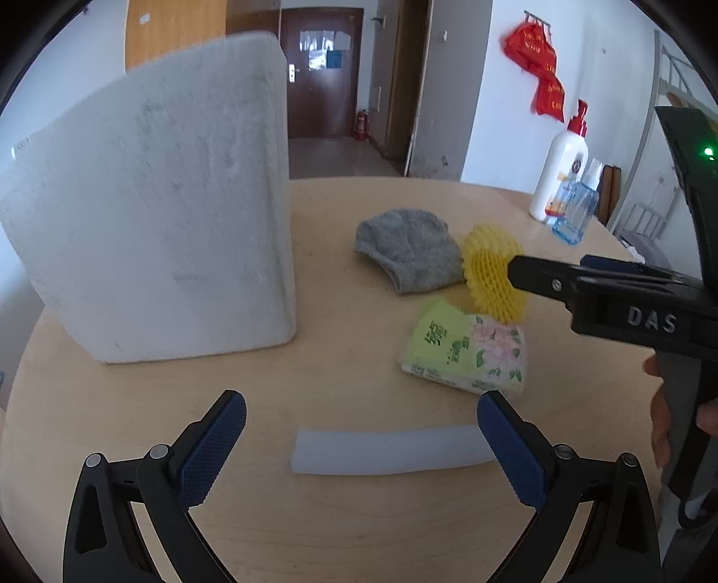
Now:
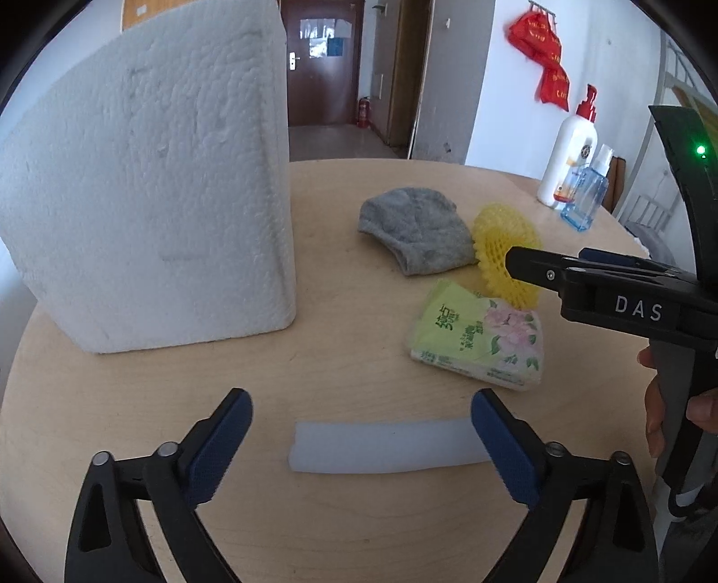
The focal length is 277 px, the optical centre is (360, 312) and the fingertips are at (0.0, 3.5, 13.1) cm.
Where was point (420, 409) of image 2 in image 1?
[411, 418]
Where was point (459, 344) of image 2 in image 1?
[446, 358]
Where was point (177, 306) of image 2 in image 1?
[187, 321]
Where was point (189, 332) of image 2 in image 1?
[196, 345]
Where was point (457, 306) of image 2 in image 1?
[446, 322]
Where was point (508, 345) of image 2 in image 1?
[492, 358]
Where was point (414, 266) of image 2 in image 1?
[406, 284]
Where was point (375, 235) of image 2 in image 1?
[370, 255]
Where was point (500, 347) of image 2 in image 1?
[484, 360]
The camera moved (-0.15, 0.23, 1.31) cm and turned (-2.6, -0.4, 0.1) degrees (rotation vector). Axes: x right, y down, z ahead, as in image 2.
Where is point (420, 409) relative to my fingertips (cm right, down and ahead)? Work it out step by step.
Same point in image 1: (411, 418)
Lens distortion: small
Without the rotation = (411, 418) rotated by (2.6, 0.4, -0.1) degrees = (412, 404)
Shift in x = 412 - 420 = -8 px, too small to triangulate
Estimated depth ≈ 12.7 cm
Right of the camera ≈ 2.9 cm
Down from the camera ≈ 4.7 cm
Offset = (right, down, depth) - fingertips = (2.9, 4.7, 12.7) - (0.0, 3.5, 13.1) = (2.9, 1.2, -0.4) cm
Between the fingers? maybe
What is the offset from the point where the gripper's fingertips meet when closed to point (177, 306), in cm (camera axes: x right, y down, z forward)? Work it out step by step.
Same point in image 1: (187, 321)
Lens distortion: too large to triangulate
Estimated depth ≈ 11.4 cm
Right of the camera ≈ -9.0 cm
Down from the camera ≈ -0.3 cm
Offset = (right, down, depth) - fingertips = (-9.0, -0.3, 11.4) - (0.0, 3.5, 13.1) = (-9.0, -3.8, -1.7) cm
Between the fingers? no
